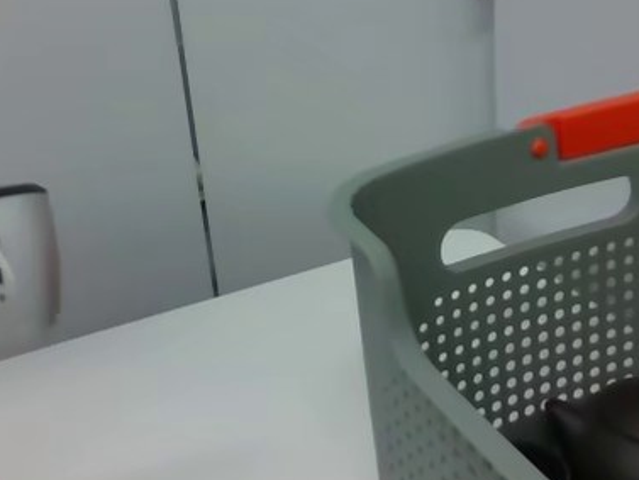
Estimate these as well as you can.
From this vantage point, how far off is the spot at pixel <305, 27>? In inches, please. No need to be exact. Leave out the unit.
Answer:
32
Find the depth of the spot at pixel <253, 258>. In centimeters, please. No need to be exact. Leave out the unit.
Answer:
88
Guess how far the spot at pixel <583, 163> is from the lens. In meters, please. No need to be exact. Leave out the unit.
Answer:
0.50
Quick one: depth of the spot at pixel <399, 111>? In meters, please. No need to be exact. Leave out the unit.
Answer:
0.86
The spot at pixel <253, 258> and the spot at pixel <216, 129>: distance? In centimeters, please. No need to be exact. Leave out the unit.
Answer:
12
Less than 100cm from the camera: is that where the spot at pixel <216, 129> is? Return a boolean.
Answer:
true
